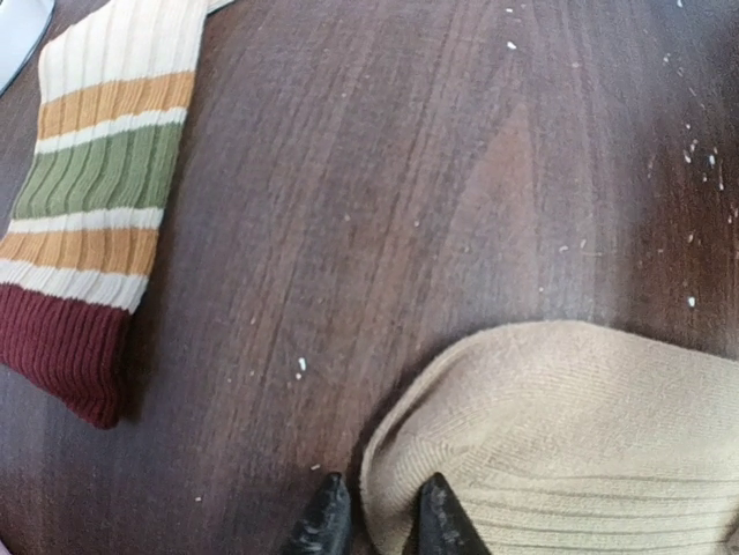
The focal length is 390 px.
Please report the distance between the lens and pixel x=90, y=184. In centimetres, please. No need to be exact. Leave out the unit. 11
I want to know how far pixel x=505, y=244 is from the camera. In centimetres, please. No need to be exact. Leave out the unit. 11
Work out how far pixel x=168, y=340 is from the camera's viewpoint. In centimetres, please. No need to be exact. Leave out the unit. 11
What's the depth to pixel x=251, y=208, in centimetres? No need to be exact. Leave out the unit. 11
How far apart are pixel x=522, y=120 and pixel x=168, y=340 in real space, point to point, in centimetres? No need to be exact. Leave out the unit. 13
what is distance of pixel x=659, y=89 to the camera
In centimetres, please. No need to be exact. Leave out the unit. 11
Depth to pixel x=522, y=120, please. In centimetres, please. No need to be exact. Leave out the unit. 11
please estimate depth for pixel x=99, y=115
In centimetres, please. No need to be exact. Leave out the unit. 12
